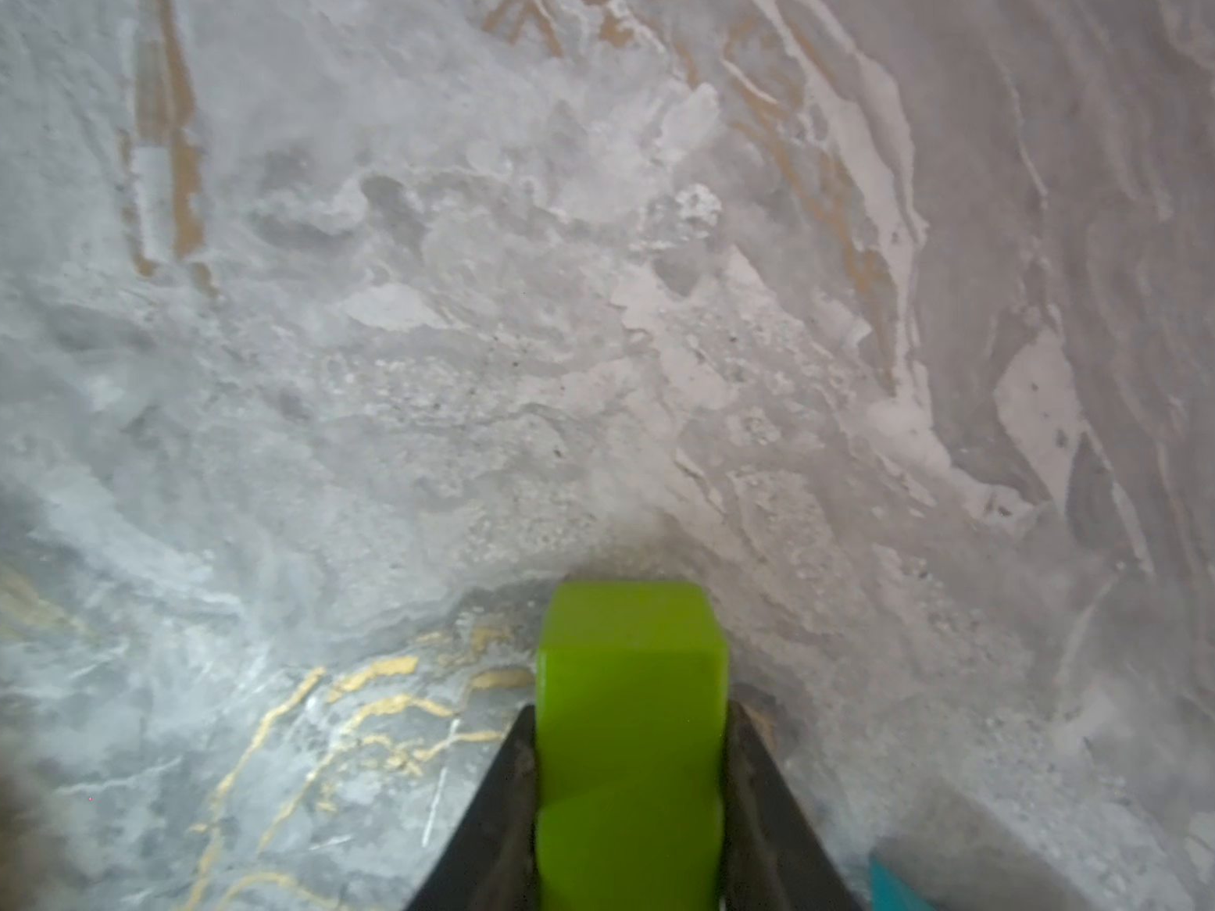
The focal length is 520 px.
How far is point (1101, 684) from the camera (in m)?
0.12
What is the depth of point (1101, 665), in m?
0.12
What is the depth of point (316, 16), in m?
0.10
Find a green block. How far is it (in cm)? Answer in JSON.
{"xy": [630, 707], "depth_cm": 7.7}
